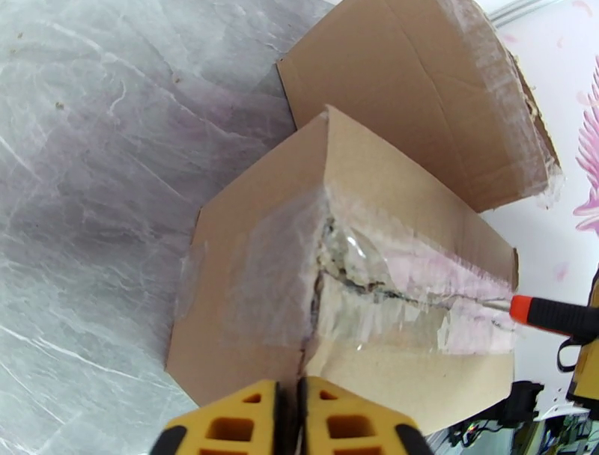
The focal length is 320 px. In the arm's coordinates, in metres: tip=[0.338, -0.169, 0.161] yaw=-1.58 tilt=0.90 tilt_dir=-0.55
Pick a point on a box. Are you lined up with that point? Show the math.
Box: at (340, 267)
Spot straight below the gripper: (180, 343)
Offset right in the picture ≈ 0.010 m
Offset up in the picture ≈ 0.039 m
Picture right, in the arm's axes = (cos(yaw), sin(yaw)) = (cos(-1.58), sin(-1.58)) = (-0.009, -1.000)
Picture up, in the arm's axes = (-sin(yaw), cos(yaw)) = (1.000, -0.009)
Move = offset right × picture right + offset up × picture up = 0.010 × (-0.009, -1.000) + 0.039 × (1.000, -0.009) = (0.039, -0.010) m
New position = tip + move = (0.338, -0.169) + (0.039, -0.010) = (0.377, -0.179) m
Length of the move = √(0.039² + (-0.010)²) = 0.040 m
Lined up (within 0.02 m)? 0.040 ≥ 0.02, so no
